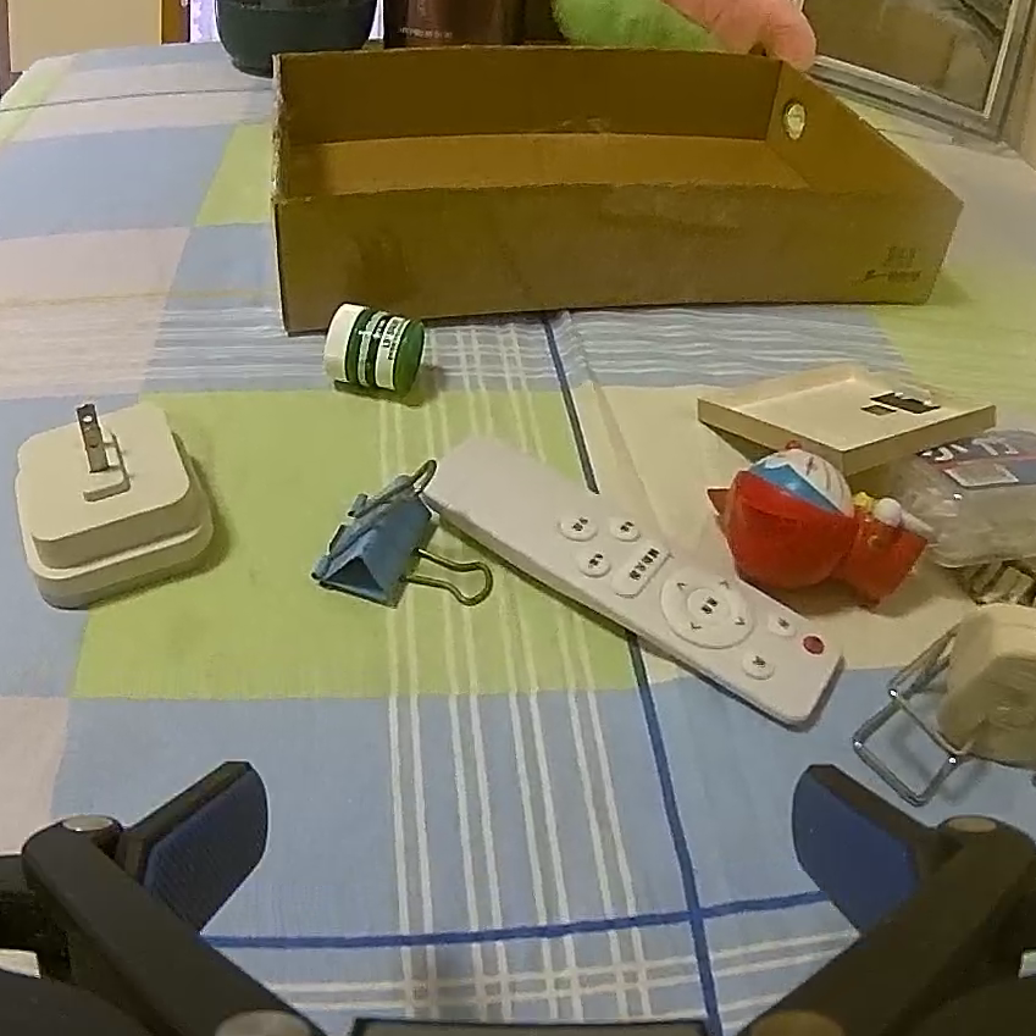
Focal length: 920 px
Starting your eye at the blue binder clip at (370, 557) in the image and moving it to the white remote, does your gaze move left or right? Right
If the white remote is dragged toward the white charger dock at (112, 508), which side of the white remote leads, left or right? Left
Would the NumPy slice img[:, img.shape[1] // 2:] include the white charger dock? No
